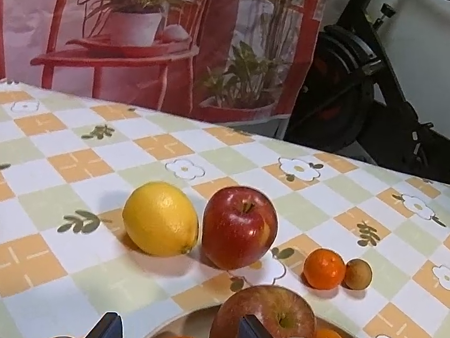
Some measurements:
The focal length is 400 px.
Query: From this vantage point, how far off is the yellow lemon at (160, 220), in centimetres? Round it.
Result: 30 centimetres.
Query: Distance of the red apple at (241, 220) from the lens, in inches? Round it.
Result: 12 inches.
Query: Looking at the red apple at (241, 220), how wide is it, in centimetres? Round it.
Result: 6 centimetres.
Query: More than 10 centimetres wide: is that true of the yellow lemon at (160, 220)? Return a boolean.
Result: False
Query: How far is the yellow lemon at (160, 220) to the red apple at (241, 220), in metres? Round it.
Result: 0.06 metres.
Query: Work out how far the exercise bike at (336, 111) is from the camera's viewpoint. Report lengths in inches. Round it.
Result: 53 inches.
